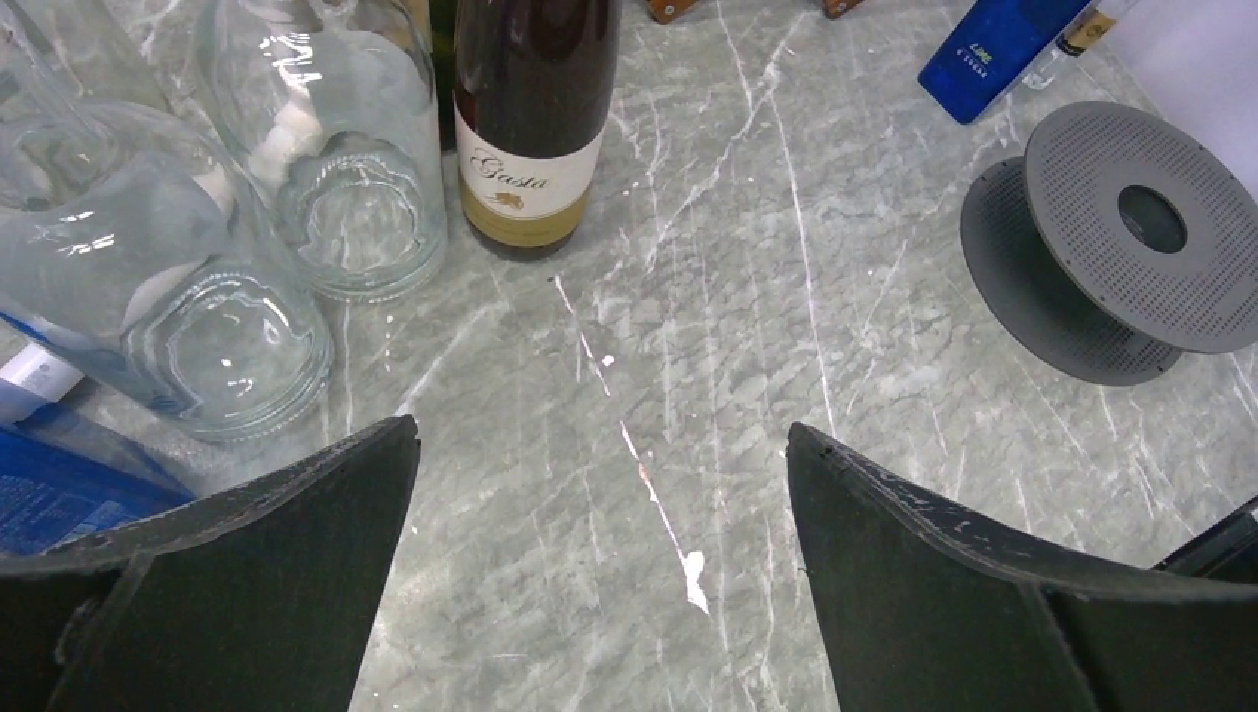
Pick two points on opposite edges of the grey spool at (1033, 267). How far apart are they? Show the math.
Actual size ≈ 18.3 cm
Edge pixels: (969, 190), (1130, 384)
Size in the image = √((1130 − 969)² + (384 − 190)²) = 252 px
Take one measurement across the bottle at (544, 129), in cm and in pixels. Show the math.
Actual size ≈ 7.1 cm
Edge pixels: (456, 129), (603, 129)
Size in the image = 603 − 456 = 147 px
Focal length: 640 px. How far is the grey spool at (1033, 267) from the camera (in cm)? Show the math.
Distance from the camera = focal length × actual size / size in the image = 640 × 18.3 / 252 = 46.5 cm
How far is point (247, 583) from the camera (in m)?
0.083
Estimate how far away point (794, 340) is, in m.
0.416
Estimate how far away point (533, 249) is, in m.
0.381
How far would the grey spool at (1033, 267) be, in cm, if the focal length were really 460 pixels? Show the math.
Distance from the camera = focal length × actual size / size in the image = 460 × 18.3 / 252 = 33.4 cm
